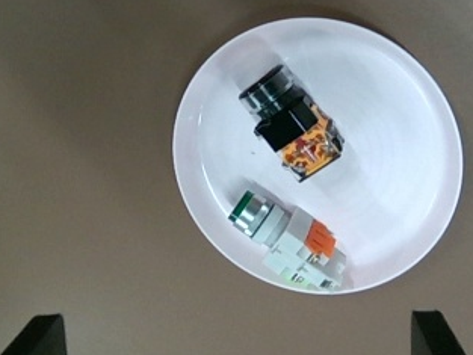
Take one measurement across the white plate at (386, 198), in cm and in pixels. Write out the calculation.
Actual size ≈ 18.5 cm
Edge pixels: (174, 155), (461, 155)
Size in the image = 461 - 174 = 287 px
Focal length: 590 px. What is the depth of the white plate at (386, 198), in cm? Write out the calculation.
Distance from the camera = focal length × actual size / size in the image = 590 × 18.5 / 287 = 38.0 cm
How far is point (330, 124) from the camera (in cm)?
37.0
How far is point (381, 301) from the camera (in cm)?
40.5
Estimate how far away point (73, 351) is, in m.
0.479
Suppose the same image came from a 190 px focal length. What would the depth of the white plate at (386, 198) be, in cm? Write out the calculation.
Distance from the camera = focal length × actual size / size in the image = 190 × 18.5 / 287 = 12.2 cm
